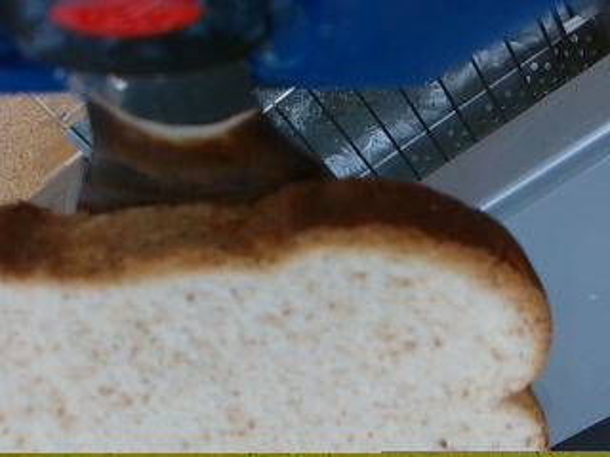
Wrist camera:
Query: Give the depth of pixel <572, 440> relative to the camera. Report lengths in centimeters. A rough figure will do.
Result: About 32 centimeters.
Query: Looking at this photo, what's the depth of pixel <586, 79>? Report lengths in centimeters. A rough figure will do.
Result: Approximately 19 centimeters.
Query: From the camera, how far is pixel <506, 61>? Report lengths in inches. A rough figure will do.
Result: Pixel <506, 61> sits about 14 inches away.
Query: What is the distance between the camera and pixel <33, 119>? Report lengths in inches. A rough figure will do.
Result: Its depth is about 16 inches.
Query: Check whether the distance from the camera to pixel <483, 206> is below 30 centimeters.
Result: yes
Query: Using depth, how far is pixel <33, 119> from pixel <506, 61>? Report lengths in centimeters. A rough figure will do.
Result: Best guess: 31 centimeters.
